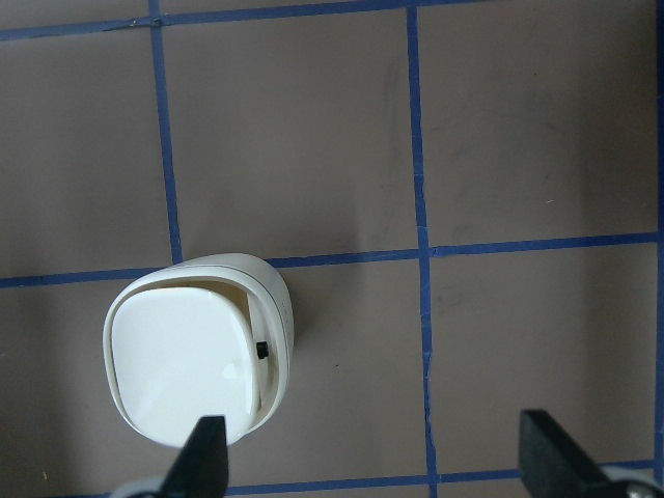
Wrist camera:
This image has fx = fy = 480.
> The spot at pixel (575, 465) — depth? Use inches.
4.5
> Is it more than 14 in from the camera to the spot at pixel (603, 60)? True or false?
true
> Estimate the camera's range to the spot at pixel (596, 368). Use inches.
19.2
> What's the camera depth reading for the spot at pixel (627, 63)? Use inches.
17.8
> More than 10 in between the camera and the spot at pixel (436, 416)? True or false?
true
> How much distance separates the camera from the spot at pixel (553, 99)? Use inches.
18.0
